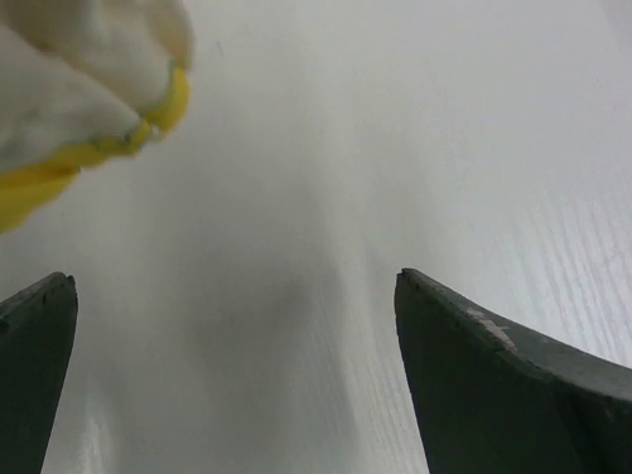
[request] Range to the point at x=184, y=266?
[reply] 7 inches.
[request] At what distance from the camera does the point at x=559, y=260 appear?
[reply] 8 inches.
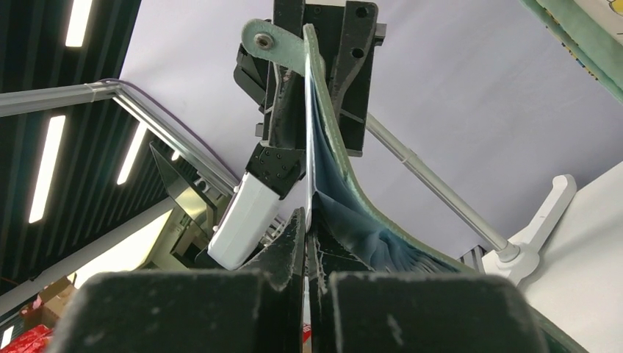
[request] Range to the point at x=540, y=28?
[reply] 20 inches.
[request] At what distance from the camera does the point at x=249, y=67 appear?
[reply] 12 inches.
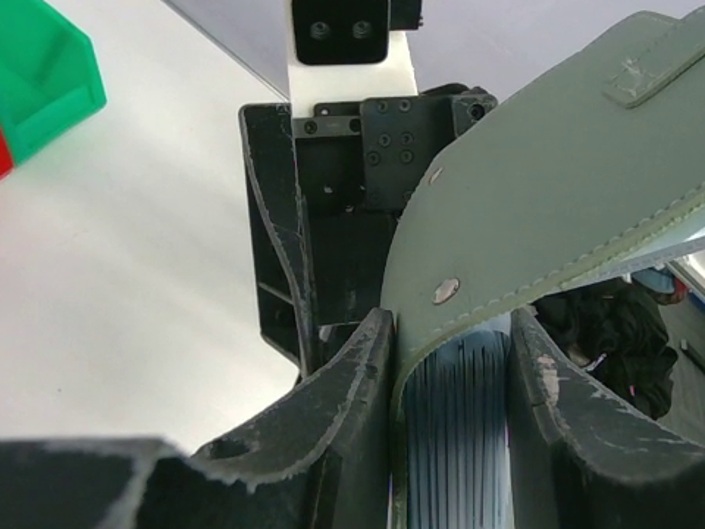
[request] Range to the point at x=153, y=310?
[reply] 23 inches.
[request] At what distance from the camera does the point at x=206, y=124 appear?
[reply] 29 inches.
